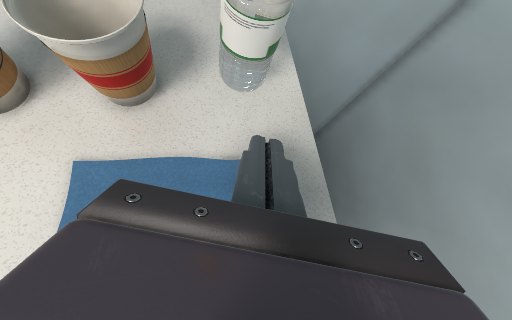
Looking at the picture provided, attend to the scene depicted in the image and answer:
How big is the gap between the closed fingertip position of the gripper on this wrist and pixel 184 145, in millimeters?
115

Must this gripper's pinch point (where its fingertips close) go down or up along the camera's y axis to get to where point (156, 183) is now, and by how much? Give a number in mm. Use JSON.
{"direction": "down", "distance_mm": 33}

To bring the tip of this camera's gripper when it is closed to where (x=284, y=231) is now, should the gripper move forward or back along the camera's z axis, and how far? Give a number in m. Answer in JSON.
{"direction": "back", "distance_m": 0.117}

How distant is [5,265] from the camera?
196 millimetres

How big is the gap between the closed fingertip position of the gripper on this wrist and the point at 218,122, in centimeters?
11.0

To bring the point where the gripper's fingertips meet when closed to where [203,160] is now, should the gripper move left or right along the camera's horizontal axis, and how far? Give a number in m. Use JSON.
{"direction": "left", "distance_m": 0.067}

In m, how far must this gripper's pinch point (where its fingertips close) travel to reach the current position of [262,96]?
0.135

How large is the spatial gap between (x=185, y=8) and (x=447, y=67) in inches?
21.71

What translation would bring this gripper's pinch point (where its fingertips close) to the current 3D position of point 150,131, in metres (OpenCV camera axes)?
(-0.129, -0.025, 0.068)

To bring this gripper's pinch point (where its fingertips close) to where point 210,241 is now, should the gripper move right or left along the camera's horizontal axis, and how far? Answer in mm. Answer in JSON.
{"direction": "left", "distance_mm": 19}

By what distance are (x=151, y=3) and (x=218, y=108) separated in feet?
0.597

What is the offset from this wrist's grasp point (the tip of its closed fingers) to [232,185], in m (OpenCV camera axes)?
(-0.033, 0.036, 0.059)

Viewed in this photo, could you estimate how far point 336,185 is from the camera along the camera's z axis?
0.959m

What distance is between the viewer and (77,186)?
221 millimetres

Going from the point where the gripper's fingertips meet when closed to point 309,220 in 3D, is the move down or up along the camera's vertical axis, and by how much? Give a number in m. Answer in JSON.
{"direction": "down", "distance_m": 0.029}

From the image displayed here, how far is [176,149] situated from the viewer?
254 mm

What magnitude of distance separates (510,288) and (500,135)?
29.9 centimetres

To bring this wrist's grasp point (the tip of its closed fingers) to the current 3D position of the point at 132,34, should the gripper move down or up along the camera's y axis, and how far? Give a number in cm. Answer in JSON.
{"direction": "up", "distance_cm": 9.1}

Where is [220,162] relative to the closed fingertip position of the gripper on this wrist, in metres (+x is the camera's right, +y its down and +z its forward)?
(-0.048, 0.011, 0.068)

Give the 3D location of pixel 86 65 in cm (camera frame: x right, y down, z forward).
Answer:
(-13.6, -7.6, 17.6)
